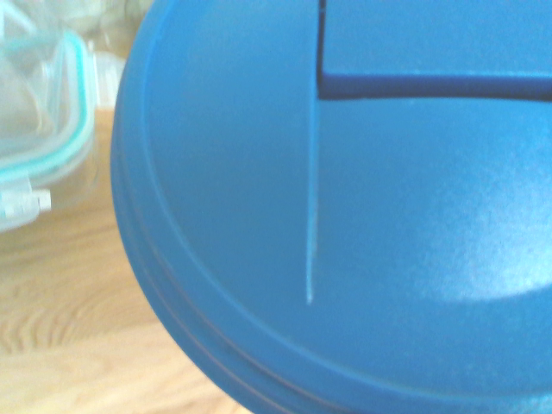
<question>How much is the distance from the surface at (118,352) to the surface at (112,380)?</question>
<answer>Roughly 1.7 cm</answer>
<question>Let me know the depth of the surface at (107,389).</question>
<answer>Roughly 31.7 cm</answer>
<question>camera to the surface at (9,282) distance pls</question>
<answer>Roughly 35.1 cm</answer>
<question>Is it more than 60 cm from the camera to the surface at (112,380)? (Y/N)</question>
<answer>N</answer>
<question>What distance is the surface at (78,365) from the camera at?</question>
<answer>Roughly 32.4 cm</answer>
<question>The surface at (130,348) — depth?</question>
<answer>Roughly 33.0 cm</answer>
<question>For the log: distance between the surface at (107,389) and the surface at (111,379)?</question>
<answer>Roughly 0.6 cm</answer>
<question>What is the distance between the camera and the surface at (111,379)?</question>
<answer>Roughly 32.0 cm</answer>
